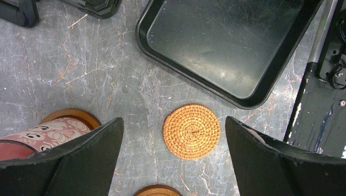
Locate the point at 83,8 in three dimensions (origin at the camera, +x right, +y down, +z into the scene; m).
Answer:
(-0.131, -0.129, 0.249)

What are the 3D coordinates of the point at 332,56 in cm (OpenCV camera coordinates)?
(28.0, -7.5, 31.1)

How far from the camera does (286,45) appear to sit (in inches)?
11.81

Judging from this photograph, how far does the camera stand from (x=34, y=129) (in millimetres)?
204

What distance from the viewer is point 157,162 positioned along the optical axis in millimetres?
309

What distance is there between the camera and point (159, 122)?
0.996ft

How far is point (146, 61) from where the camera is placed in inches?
11.54

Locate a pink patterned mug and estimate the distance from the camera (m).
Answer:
(45,135), 0.196 m

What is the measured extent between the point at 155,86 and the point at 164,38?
8.2 cm

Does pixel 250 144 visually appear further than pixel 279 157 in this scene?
Yes

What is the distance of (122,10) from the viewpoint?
0.284 m

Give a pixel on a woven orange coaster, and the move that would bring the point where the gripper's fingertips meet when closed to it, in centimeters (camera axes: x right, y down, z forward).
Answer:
(191, 131), offset (2.9, 3.7, 15.3)

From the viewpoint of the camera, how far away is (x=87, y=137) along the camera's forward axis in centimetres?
9.8

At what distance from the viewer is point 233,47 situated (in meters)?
0.303

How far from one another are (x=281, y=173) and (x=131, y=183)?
0.293m

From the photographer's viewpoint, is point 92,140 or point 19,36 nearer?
point 92,140

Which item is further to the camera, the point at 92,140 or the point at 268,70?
the point at 268,70

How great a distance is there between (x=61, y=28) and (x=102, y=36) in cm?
6.5

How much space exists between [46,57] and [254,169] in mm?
327
